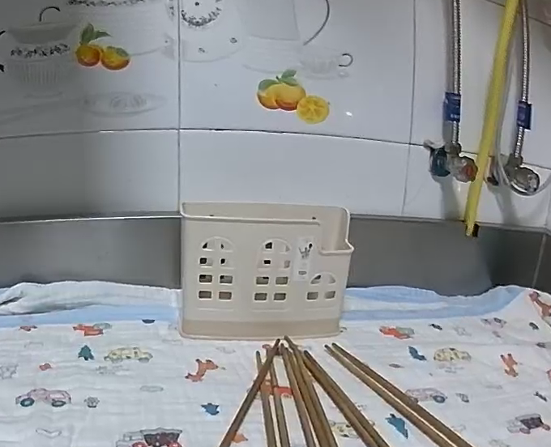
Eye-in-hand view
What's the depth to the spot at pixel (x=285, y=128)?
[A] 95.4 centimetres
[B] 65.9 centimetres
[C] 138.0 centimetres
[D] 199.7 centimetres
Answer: [B] 65.9 centimetres
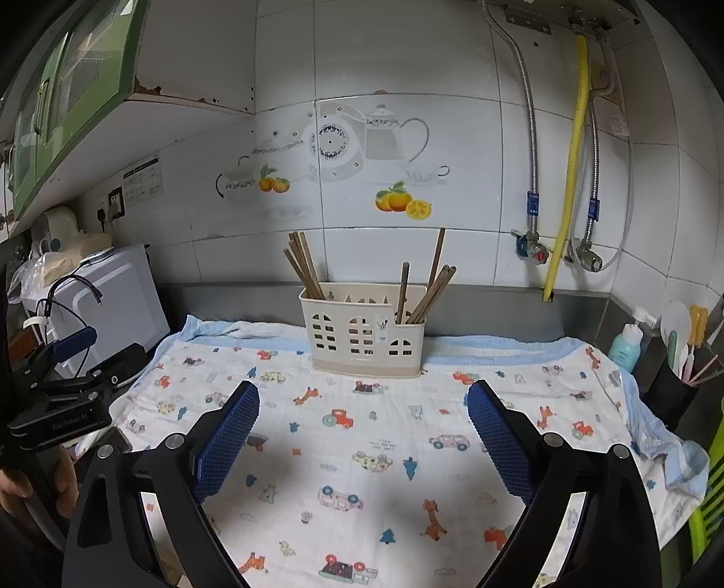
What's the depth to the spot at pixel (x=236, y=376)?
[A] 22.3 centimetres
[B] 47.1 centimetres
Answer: [B] 47.1 centimetres
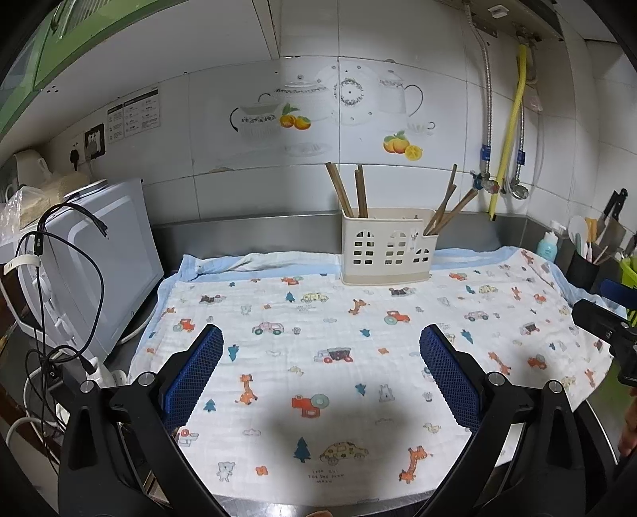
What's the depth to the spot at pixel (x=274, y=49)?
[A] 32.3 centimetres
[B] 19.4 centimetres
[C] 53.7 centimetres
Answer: [A] 32.3 centimetres
